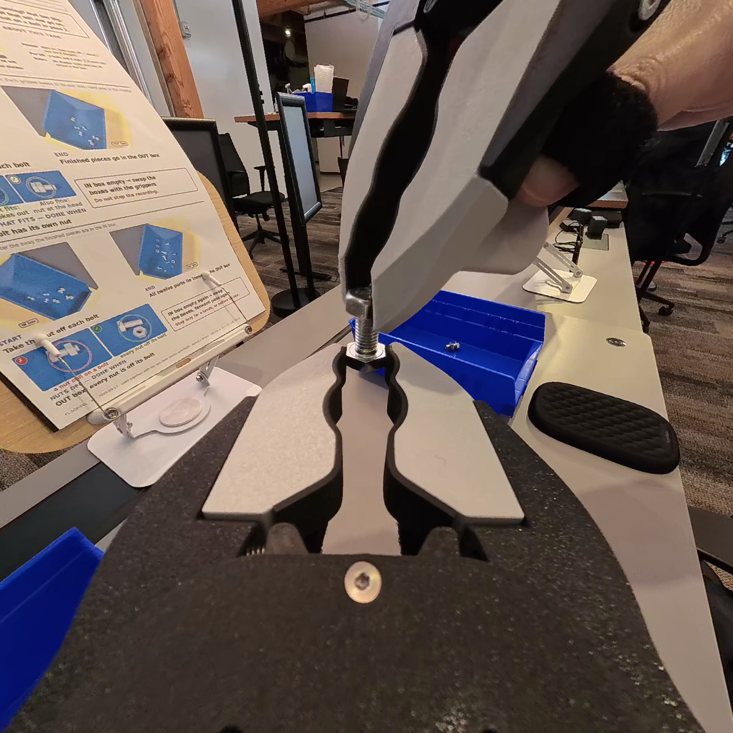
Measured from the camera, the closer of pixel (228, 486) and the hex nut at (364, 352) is pixel (228, 486).
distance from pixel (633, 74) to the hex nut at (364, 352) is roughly 10.7 centimetres
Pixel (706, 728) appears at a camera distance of 23.5 centimetres.
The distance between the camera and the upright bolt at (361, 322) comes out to 11.8 centimetres.
